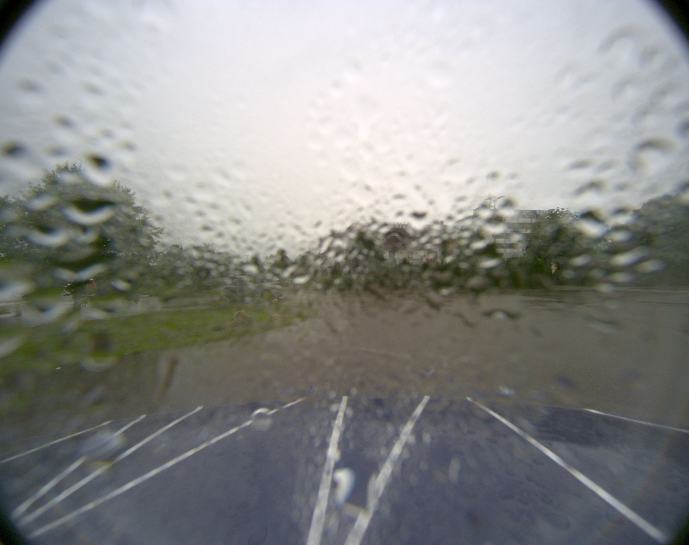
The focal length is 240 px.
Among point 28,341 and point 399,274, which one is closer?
point 28,341

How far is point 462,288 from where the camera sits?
2425 cm

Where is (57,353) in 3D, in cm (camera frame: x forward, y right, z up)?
(515, -614, -166)

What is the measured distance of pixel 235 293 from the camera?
18.5 meters

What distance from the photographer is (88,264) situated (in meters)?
8.35

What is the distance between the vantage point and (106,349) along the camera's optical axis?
5574mm

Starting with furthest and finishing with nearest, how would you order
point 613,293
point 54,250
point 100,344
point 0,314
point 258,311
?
point 613,293 > point 0,314 > point 258,311 > point 54,250 > point 100,344

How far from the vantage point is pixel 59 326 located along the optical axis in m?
11.2

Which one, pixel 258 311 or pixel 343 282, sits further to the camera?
pixel 343 282

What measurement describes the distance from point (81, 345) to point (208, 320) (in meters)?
5.02

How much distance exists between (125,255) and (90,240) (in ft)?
3.89

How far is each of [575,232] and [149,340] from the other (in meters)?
35.1

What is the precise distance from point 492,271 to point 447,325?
19349 mm

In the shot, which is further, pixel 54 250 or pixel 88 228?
pixel 88 228

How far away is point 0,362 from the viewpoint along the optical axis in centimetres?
463

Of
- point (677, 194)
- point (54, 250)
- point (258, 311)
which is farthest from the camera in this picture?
point (677, 194)

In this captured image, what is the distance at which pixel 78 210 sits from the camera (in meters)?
7.25

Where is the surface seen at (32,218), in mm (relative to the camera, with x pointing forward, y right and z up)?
(7253, -9382, 1702)

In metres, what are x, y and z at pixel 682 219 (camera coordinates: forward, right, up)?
(28.29, 39.31, 6.50)

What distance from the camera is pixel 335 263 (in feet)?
135

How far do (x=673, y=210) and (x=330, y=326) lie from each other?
151 feet

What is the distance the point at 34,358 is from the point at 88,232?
183 inches

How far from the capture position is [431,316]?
966cm
